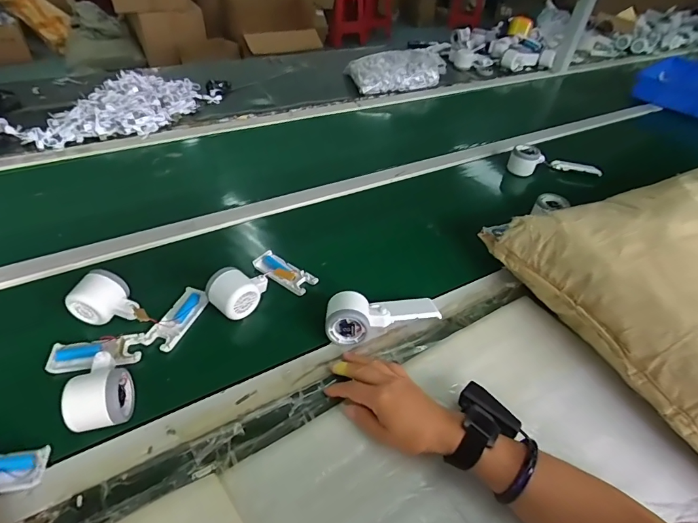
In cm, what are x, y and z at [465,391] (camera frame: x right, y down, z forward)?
(13.7, 15.2, 47.6)

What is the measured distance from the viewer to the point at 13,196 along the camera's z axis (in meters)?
0.717

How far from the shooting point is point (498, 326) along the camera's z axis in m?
0.565

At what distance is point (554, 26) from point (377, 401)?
1.774 meters

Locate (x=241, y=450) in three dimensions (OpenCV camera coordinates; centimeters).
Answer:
(-11.6, 20.3, 43.7)

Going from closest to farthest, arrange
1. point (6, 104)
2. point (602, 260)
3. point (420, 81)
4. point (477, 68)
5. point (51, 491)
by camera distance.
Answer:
1. point (51, 491)
2. point (602, 260)
3. point (6, 104)
4. point (420, 81)
5. point (477, 68)

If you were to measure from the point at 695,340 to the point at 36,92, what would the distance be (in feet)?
4.452

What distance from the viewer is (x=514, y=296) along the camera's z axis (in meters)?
0.648

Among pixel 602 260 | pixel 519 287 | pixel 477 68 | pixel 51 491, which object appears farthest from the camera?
pixel 477 68

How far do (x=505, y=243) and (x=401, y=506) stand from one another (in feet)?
1.277

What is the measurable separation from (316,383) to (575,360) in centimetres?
34.3

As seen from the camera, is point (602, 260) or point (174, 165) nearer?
point (602, 260)

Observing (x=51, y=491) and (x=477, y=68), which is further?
(x=477, y=68)

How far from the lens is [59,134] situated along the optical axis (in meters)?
0.860

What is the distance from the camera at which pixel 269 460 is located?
427 mm

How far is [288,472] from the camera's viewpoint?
0.421m

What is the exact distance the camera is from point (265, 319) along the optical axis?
0.592 meters

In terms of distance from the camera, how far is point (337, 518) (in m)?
0.399

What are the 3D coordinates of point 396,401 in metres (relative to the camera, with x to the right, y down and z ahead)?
(0.052, 0.151, 0.438)

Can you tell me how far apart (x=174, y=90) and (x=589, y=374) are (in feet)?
3.498

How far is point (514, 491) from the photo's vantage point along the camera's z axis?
1.302 ft

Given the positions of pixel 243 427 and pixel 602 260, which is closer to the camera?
pixel 243 427

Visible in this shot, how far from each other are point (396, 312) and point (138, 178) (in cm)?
57.9
